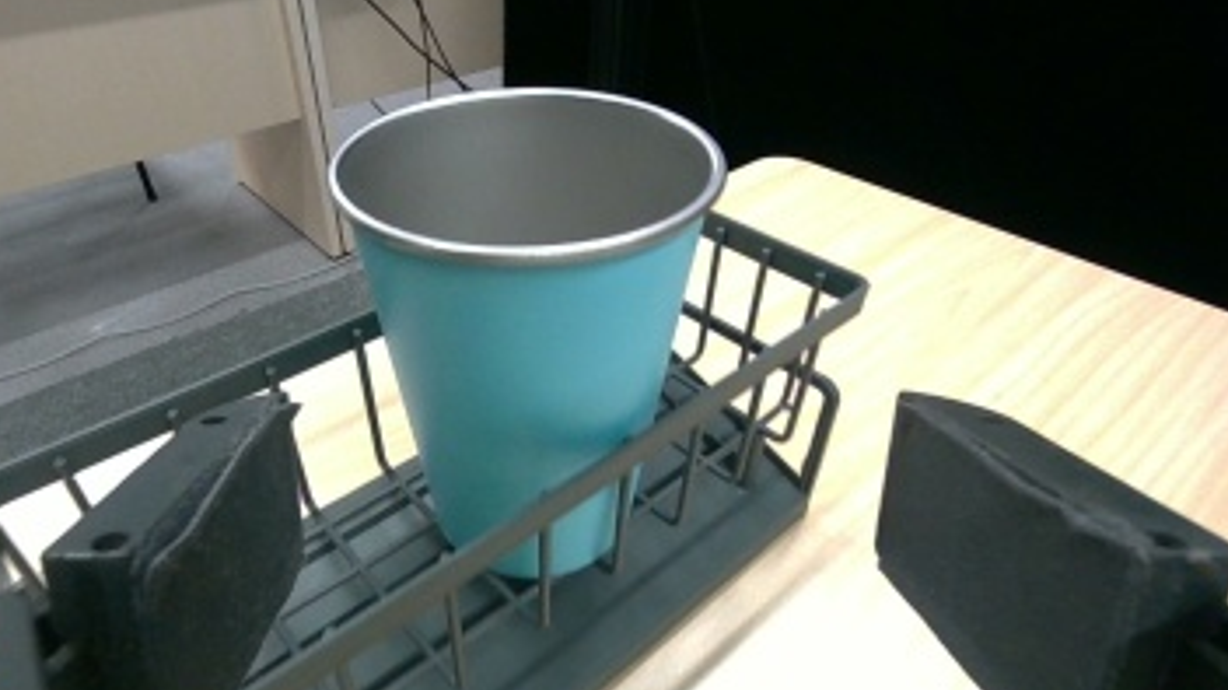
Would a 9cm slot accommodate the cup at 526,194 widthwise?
Yes.
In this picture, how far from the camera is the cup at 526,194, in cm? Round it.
Around 21cm.
